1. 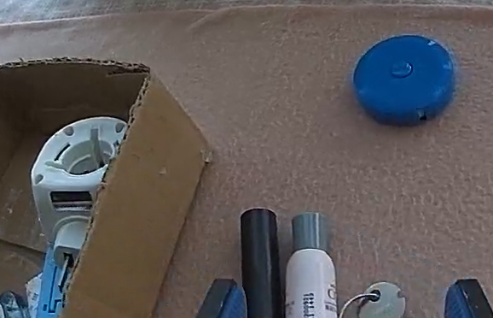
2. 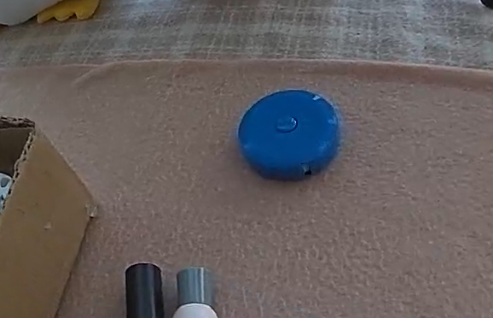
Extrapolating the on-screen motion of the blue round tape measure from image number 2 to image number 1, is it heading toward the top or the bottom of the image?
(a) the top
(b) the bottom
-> (a) the top
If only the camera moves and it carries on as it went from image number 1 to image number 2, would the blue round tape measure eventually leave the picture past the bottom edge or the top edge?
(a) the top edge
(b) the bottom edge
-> (b) the bottom edge
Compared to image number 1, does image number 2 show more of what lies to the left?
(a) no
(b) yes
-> (a) no
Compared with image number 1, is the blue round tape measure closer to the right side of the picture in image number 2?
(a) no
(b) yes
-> (a) no
